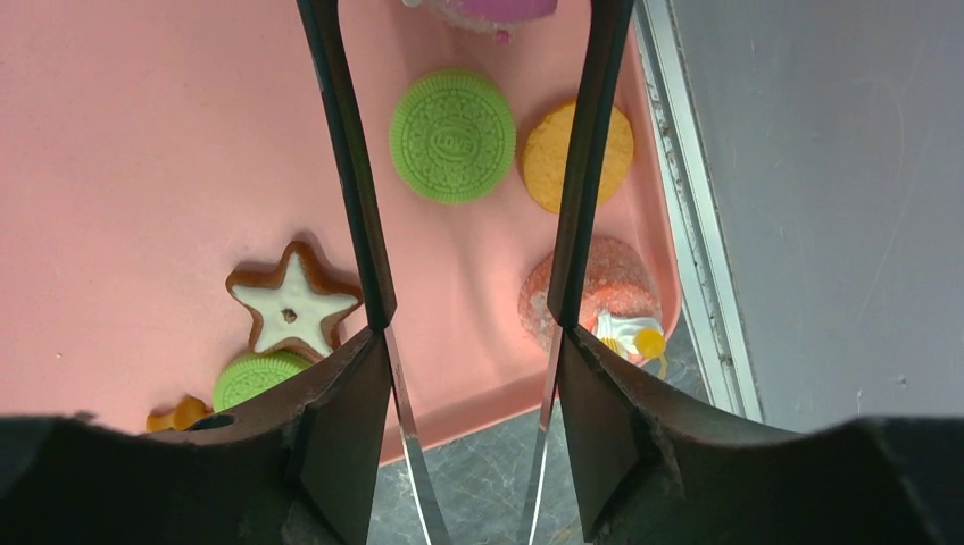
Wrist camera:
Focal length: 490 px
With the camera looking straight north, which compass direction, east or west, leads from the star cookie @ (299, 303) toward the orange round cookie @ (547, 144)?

east

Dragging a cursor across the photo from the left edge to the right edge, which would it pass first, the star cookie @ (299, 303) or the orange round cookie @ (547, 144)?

the star cookie

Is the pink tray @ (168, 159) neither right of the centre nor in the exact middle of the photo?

yes

